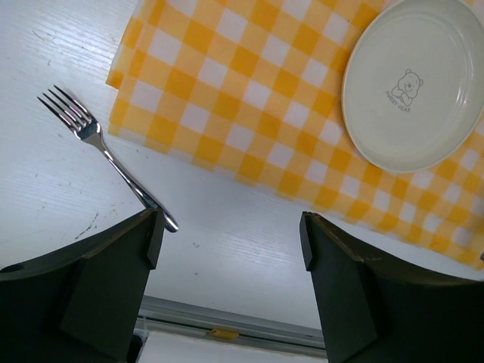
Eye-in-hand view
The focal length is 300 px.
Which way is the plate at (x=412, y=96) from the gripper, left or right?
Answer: Right!
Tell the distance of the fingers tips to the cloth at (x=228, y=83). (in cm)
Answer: Roughly 20.3 cm.
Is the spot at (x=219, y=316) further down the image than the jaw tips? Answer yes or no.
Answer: Yes.
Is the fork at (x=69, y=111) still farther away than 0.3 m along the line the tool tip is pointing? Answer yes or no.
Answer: No.
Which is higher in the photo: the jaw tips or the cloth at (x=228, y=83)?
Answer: The cloth at (x=228, y=83) is higher in the photo.
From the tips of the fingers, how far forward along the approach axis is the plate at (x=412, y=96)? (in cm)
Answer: About 23.4 cm.
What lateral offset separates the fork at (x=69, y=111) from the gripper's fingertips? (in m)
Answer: My estimate is 0.167 m to the left.
